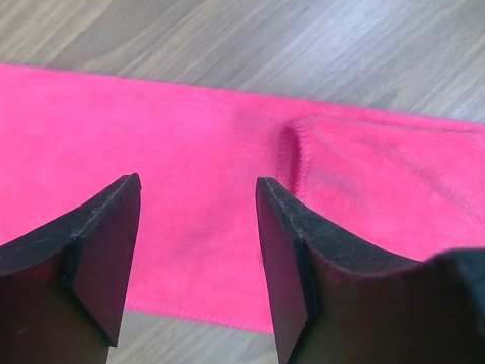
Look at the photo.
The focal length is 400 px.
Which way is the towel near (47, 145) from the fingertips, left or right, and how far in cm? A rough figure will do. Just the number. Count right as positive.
-10

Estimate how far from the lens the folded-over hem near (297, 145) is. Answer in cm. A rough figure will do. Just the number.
25

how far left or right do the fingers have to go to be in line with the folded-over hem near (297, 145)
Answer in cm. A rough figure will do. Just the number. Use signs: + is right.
6

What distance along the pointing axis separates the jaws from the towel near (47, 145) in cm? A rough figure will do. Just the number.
8

